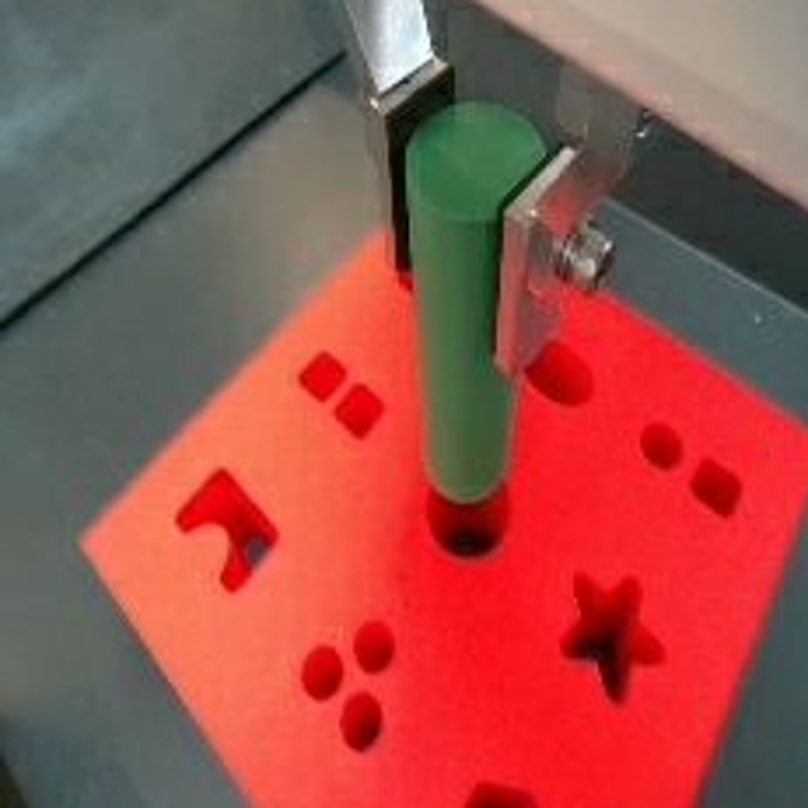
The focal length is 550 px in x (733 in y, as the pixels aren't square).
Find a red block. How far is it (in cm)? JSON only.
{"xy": [659, 606], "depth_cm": 20.4}
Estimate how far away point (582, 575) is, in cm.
21.2
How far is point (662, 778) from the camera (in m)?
0.179
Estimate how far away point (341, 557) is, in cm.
21.7
